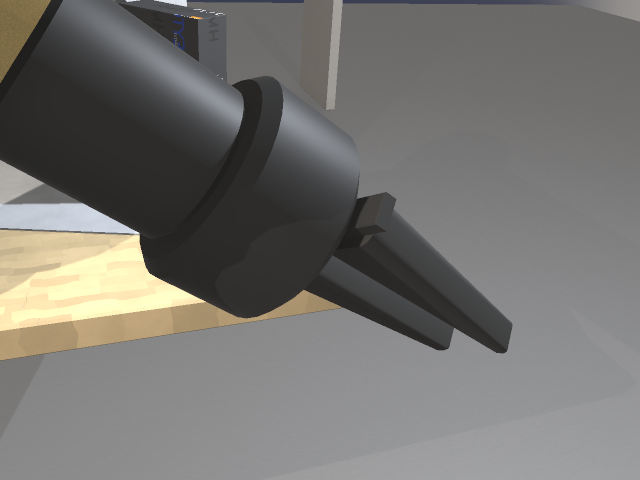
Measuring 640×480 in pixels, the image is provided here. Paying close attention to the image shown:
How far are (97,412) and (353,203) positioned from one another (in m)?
1.096

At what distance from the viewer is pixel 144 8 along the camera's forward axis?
55.9cm

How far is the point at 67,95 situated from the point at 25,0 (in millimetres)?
27

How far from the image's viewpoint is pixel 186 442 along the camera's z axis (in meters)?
1.131

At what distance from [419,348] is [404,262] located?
3.947 feet

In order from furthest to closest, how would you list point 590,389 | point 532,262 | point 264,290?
point 532,262, point 590,389, point 264,290

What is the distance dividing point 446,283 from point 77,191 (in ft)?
0.465

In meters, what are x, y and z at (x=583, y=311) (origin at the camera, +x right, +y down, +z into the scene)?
(0.641, 0.174, 1.568)

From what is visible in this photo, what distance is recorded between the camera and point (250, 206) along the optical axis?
200mm

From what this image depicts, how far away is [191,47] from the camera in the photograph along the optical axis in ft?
1.793

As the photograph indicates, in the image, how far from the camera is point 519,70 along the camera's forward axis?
369.1cm

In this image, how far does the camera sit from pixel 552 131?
2.763 metres

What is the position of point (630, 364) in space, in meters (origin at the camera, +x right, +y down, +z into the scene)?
(0.674, 0.270, 1.399)

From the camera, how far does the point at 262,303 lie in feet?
0.734

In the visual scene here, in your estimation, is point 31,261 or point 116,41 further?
point 31,261

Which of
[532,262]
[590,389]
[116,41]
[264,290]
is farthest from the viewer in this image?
[532,262]

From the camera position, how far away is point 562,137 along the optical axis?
8.865 feet

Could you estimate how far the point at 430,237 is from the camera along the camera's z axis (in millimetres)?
1853

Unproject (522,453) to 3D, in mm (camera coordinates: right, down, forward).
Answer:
(363, 383, 1157)

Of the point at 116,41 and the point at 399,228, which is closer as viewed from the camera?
the point at 116,41

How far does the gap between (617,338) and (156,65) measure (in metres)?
1.506

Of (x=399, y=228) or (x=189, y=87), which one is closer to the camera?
(x=189, y=87)
